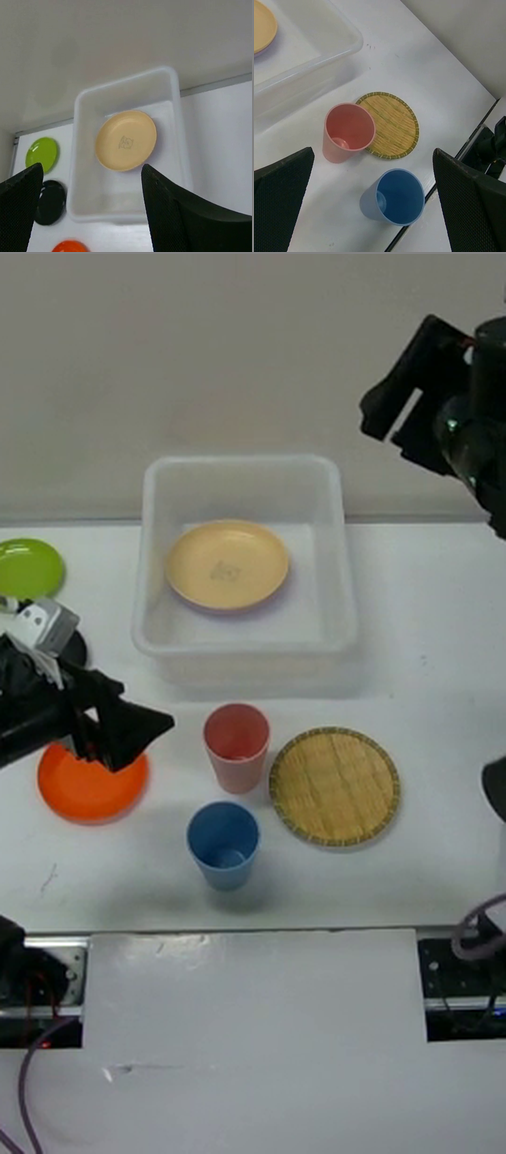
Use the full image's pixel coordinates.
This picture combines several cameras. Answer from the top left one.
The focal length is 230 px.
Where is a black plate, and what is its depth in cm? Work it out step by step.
Location: (51, 202)
Edges: (46, 225), (57, 181)
Size in the image = sqrt((57 - 46)^2 + (225 - 181)^2) = 45 px
Real size ≈ 14.2 cm
Distance = focal length * real size / size in the image = 230 * 14.2 / 45 = 72.6 cm
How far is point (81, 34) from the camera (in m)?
0.521
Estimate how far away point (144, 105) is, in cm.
72.5
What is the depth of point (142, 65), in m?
0.606
